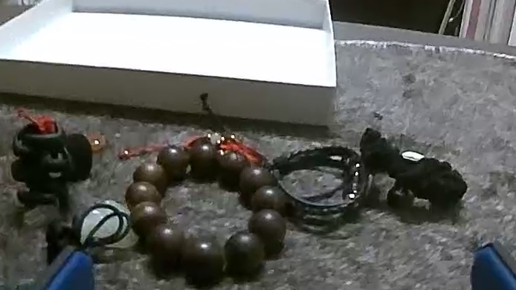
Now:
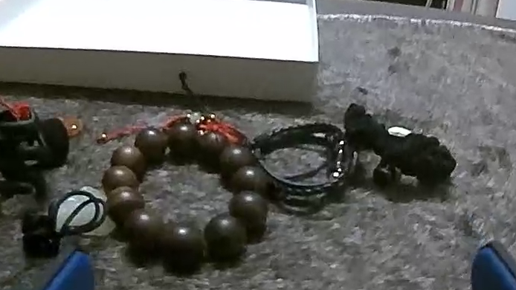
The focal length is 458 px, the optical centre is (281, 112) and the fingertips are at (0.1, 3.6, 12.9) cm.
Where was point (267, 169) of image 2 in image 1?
[285, 189]
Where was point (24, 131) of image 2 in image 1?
[49, 144]
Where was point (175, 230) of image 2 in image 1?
[196, 244]
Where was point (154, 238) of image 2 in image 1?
[176, 252]
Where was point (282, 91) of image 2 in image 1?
[300, 114]
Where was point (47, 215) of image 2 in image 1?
[71, 226]
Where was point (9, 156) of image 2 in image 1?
[33, 168]
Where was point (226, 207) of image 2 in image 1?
[246, 225]
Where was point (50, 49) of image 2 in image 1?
[73, 66]
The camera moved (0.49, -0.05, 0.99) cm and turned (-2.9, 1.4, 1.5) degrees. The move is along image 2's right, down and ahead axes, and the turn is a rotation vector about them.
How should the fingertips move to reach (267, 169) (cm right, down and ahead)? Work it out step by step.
In image 1: (285, 189)
Lens distortion: small
Without the rotation = (285, 189) rotated by (2.9, -1.4, -1.5) degrees = (276, 165)
Parallax in x = 276 - 267 = 9 px, too small to triangulate
Estimated depth ≈ 24.8 cm
Right of the camera = (x - centre x) * depth / focal length = (267 - 281) * 24.8 / 458 = -0.8 cm
Down from the camera = (y - centre y) * depth / focal length = (169 - 112) * 24.8 / 458 = 3.1 cm
From the fingertips = (right, down, depth) - fingertips = (-0.8, 3.1, 24.8) - (0.1, 3.6, 12.9) = (-0.9, -0.5, 11.9) cm
Would closing now pinch that exact spot? no
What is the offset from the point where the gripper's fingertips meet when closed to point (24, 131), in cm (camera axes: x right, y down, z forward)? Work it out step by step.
In image 1: (49, 144)
Lens distortion: too large to triangulate
Estimated depth ≈ 20.8 cm
Right of the camera ≈ -13.2 cm
Down from the camera ≈ 1.0 cm
From the fingertips = (right, down, depth) - fingertips = (-13.2, 1.0, 20.8) - (0.1, 3.6, 12.9) = (-13.3, -2.6, 7.9) cm
Would closing now pinch that exact spot? no
